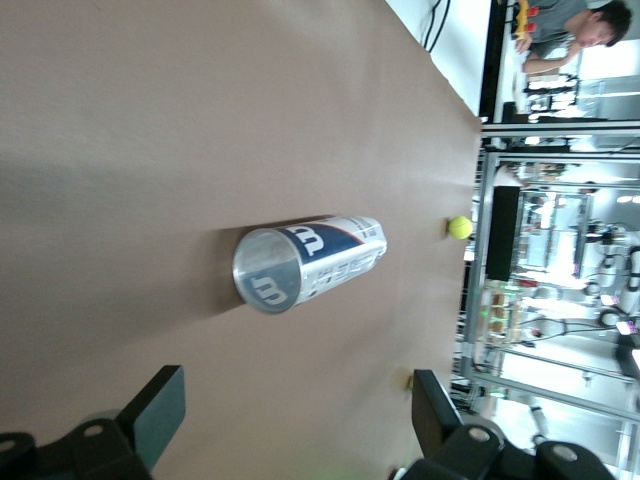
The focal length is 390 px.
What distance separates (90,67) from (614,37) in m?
2.92

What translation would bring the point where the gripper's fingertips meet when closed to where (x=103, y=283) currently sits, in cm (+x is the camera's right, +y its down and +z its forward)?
(-13.3, -3.7, 8.7)

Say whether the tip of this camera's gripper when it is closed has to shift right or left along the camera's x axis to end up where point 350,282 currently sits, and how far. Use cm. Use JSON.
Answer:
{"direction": "right", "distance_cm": 5.2}

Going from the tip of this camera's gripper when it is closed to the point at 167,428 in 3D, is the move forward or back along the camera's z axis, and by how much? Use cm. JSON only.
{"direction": "back", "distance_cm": 2.7}

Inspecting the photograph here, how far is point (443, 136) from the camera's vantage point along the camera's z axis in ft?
3.19

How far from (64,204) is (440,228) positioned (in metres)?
0.97

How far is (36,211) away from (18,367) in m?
0.09

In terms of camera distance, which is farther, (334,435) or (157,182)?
(334,435)

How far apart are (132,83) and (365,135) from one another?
37.7 cm

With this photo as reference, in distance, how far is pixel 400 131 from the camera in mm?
701

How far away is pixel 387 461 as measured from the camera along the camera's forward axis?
88.2 cm

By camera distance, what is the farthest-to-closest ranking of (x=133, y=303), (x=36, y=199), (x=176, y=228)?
(x=176, y=228) > (x=133, y=303) > (x=36, y=199)

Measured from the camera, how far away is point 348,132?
1.723 ft

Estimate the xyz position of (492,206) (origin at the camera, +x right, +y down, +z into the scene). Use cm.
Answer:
(88.1, -19.7, 201.0)

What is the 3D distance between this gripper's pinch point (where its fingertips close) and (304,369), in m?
0.35

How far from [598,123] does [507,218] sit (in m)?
0.70

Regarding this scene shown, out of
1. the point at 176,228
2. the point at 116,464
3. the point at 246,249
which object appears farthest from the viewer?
the point at 246,249

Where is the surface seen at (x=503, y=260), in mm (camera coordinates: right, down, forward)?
(936, 84, 2003)

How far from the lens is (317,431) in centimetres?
55.2

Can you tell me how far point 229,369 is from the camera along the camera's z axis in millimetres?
370

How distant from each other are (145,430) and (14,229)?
154 millimetres

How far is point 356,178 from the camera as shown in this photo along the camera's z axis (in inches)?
22.22

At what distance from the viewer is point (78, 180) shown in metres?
0.23

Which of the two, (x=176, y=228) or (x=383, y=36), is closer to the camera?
(x=176, y=228)

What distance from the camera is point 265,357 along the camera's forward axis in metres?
0.42

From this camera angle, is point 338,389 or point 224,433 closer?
point 224,433

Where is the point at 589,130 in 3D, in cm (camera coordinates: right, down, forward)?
(93.2, -39.8, 134.4)
